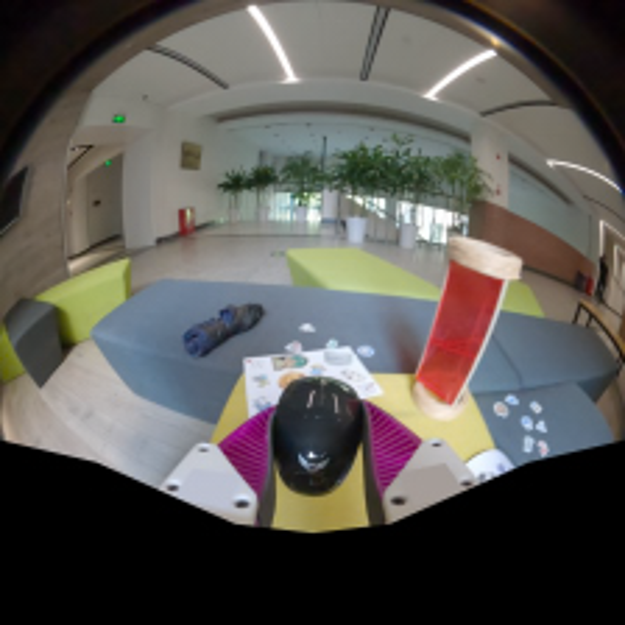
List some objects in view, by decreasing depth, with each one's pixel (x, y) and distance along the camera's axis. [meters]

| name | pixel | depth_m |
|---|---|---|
| green potted plant | [235, 182] | 5.509 |
| green potted plant | [260, 179] | 5.486 |
| green potted plant | [302, 177] | 5.418 |
| red fire extinguisher box | [185, 216] | 4.397 |
| wall picture | [191, 154] | 4.060 |
| white plant pot | [408, 230] | 3.668 |
| white plant pot | [355, 227] | 3.567 |
| green potted plant | [347, 174] | 3.255 |
| yellow-green bench | [333, 269] | 1.098 |
| dark blue folded umbrella | [205, 336] | 0.502 |
| small round sticker | [500, 408] | 0.356 |
| red transparent cylinder | [478, 274] | 0.237 |

